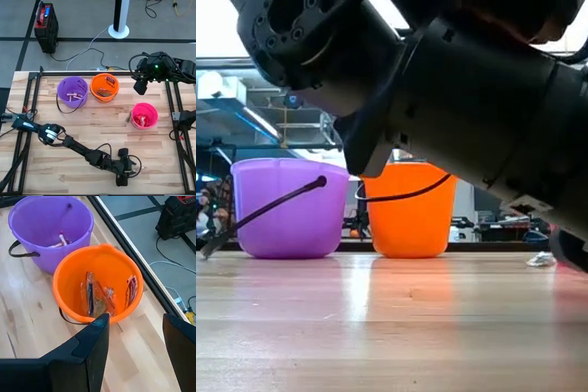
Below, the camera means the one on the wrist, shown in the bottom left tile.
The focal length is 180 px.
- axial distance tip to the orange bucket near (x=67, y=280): 9.9 inches
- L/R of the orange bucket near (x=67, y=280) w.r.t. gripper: left
